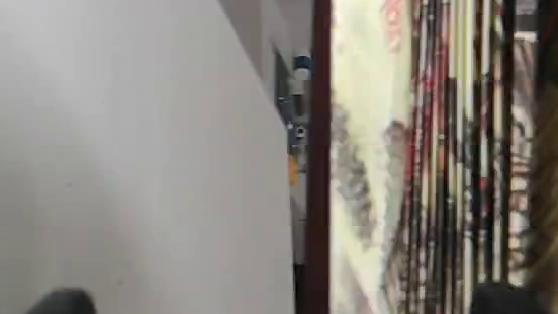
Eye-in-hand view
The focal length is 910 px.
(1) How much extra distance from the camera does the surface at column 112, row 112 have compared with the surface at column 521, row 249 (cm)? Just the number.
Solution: 20.6
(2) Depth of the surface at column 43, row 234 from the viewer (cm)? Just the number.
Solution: 30.2
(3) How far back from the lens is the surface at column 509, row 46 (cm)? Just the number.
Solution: 18.7
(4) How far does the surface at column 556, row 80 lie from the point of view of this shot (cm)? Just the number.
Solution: 19.0
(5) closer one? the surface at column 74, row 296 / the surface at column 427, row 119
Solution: surface at column 74, row 296
